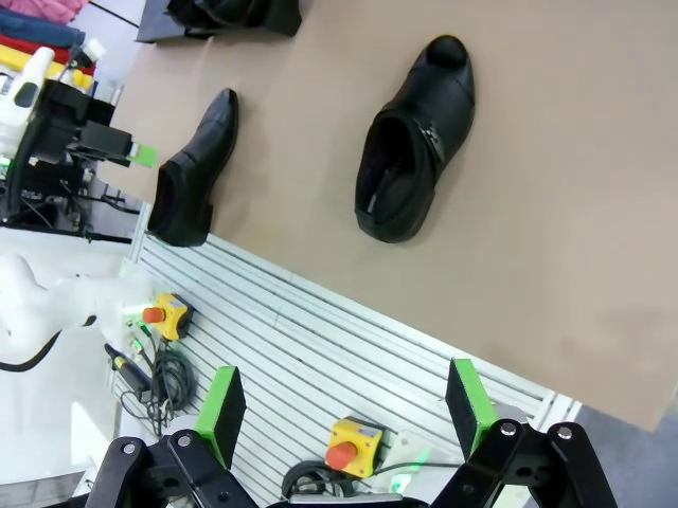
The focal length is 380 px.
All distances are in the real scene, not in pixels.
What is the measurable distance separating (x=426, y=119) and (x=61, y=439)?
2422mm

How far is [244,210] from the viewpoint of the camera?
58.0 centimetres

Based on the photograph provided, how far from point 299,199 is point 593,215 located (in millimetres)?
381

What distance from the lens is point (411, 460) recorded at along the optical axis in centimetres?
55.9

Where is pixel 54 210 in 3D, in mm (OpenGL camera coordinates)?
(-2543, 465, -2775)

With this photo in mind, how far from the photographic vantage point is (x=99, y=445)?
84.7 centimetres

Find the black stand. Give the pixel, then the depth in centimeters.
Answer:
(157, 28), 64.9 centimeters

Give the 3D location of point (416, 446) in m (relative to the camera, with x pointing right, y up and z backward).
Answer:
(0.126, -0.296, -0.563)

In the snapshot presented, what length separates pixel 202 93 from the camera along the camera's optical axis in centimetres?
65.2

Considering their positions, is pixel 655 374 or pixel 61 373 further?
pixel 61 373

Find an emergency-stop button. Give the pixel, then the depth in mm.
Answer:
(346,446), 540 mm

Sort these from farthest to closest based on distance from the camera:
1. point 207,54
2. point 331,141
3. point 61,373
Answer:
1. point 61,373
2. point 207,54
3. point 331,141

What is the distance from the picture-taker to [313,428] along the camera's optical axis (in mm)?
659

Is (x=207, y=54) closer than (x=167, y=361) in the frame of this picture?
Yes

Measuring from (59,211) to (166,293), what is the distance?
278.0 cm

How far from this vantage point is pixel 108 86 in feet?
7.995

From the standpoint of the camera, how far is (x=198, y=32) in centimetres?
61.0

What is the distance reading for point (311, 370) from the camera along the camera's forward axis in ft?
2.185

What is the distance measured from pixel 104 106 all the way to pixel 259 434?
1.895 metres
